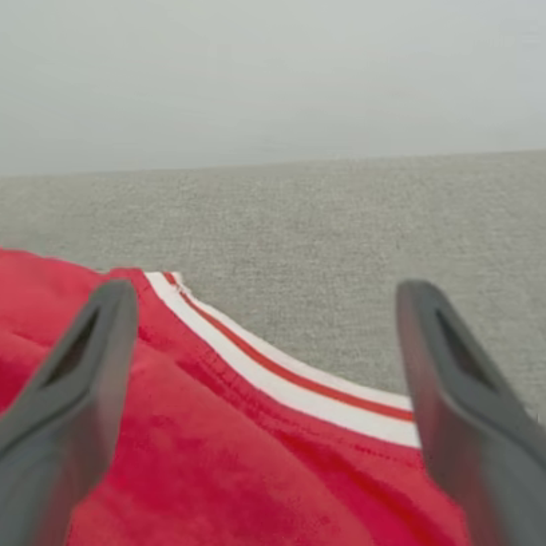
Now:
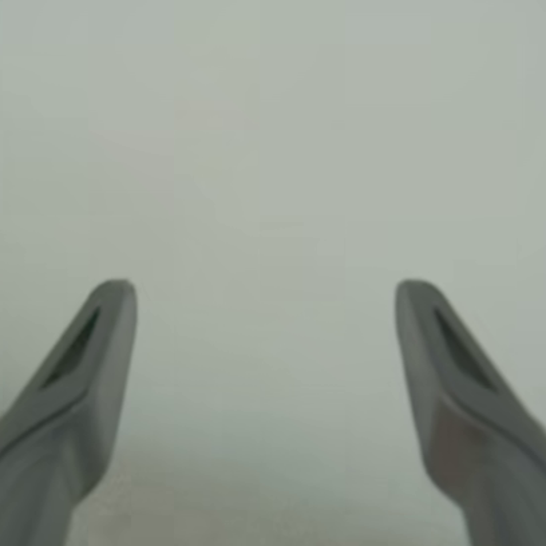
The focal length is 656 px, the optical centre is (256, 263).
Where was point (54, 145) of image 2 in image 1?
out of view
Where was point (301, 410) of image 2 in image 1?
[338, 87]
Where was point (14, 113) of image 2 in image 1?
out of view
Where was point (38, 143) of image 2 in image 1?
out of view
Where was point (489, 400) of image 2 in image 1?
on the gripper
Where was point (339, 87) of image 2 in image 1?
out of view
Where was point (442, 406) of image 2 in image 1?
on the gripper
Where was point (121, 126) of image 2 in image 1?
out of view
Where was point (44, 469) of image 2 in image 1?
on the gripper
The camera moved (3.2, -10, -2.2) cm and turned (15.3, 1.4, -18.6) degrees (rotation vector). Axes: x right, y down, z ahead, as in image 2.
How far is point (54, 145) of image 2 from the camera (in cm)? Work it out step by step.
Same point in image 1: out of view, so can't triangulate
Depth by eye ≈ 53.8 cm
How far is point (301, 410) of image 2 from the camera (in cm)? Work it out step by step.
Same point in image 1: (338, 87)
Lens distortion: small
With the camera's turn undone = (338, 87) rotated by (-15.3, -1.4, 18.6) degrees = (342, 295)
Shift in y = 295 - 410 = -115 px
Pixels from centre = 295 - 263 = 32 px
Depth = (focal length · move down - pixels from centre · move ahead) / shift = (656 · (-10) - 32 · (-2.2)) / (-115) = (-6560 - (-70.4)) / (-115) = -6489.6 / (-115) = 56.4 cm
